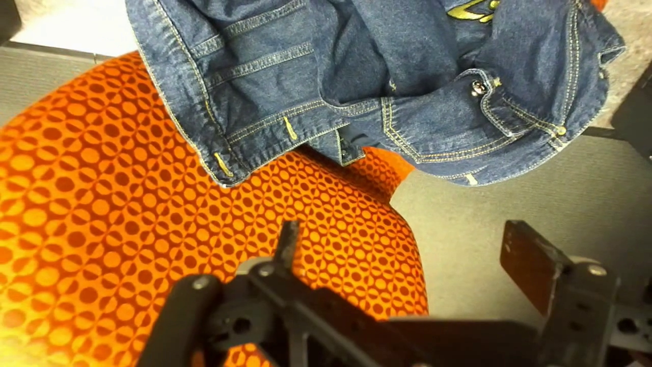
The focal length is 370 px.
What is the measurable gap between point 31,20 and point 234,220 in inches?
49.41

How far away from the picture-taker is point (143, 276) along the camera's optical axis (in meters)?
0.307

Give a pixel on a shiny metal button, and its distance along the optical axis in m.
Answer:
(479, 88), 0.451 m

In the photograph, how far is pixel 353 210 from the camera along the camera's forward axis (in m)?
0.488

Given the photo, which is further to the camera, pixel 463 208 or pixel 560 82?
pixel 463 208

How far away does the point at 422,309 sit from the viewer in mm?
451

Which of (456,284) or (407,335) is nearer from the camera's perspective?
(407,335)

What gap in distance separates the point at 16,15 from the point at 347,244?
1.349 m

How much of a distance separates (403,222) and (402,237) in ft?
0.106

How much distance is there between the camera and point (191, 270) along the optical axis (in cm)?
33.8

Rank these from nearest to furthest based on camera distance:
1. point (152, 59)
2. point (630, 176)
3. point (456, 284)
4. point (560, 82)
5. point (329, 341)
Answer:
point (329, 341), point (152, 59), point (560, 82), point (630, 176), point (456, 284)

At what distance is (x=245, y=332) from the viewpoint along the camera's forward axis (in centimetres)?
11.5

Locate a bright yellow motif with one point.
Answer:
(464,12)

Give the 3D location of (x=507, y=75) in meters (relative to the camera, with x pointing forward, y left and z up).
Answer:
(0.468, -0.225, 0.137)

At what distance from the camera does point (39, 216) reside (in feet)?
0.879

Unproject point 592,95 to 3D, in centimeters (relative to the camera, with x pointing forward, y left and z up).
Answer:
(42.2, -29.9, 10.1)

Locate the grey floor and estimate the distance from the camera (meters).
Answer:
[473, 244], 1.680 meters

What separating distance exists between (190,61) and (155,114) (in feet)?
0.208

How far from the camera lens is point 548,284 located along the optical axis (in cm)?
12.7

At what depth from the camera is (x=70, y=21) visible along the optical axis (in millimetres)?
1152
